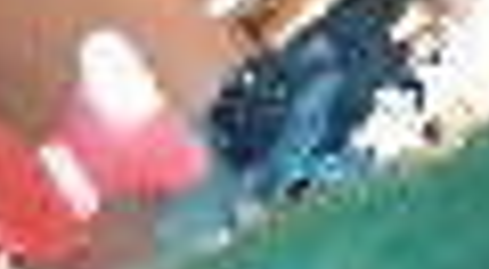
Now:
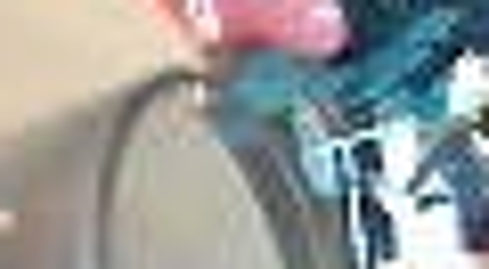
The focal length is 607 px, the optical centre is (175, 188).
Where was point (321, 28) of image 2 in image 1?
[189, 155]
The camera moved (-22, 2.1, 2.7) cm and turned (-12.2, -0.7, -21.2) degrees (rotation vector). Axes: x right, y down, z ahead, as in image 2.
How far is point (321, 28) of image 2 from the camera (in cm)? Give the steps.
Same point in image 1: (189, 155)
Lens distortion: too large to triangulate
Depth by eye ~ 140.6 cm
